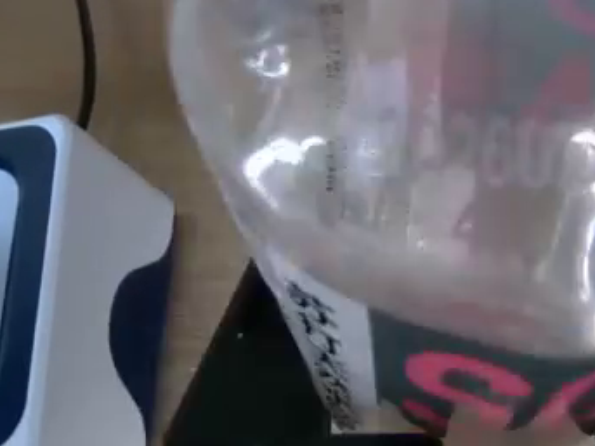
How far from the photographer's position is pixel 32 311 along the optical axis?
0.467 feet

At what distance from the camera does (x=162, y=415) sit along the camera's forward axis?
179 mm

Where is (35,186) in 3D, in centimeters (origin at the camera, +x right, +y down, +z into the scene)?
(-6.4, -1.0, 15.3)

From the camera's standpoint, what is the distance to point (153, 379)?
182 mm

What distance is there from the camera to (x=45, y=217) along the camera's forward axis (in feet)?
0.49

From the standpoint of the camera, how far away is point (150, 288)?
0.615ft

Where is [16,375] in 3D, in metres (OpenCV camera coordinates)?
(-0.059, 0.033, 0.134)

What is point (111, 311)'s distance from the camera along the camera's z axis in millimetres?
166

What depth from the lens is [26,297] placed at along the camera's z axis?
0.474ft

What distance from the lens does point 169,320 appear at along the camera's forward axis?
0.641 feet

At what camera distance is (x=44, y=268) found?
0.15 m

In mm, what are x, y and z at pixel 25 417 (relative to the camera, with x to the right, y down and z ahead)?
(-56, 40, 130)
